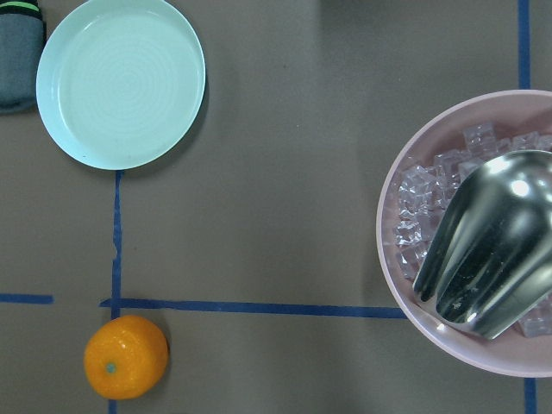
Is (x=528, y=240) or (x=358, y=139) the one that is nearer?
(x=528, y=240)

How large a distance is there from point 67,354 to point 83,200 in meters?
0.165

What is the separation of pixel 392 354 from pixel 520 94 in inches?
9.82

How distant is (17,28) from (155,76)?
16.0 cm

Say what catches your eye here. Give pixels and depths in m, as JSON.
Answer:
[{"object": "metal scoop", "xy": [487, 251], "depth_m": 0.296}, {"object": "pink bowl", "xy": [392, 251], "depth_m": 0.329}]

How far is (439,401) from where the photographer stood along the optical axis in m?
0.372

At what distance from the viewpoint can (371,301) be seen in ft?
1.266

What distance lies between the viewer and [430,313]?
323 mm

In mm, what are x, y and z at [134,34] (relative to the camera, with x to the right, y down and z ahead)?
(-155, -186, 433)

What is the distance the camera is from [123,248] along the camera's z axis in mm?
424

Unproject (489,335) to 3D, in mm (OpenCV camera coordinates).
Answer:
(162, 99, 304)

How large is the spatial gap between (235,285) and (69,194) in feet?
0.688

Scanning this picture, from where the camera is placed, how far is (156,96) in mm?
425

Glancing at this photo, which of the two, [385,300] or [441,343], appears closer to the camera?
[441,343]

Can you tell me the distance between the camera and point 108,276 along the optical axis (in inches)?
16.73

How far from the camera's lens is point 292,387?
39.2cm

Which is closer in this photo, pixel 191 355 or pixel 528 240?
pixel 528 240

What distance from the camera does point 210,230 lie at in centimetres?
41.2
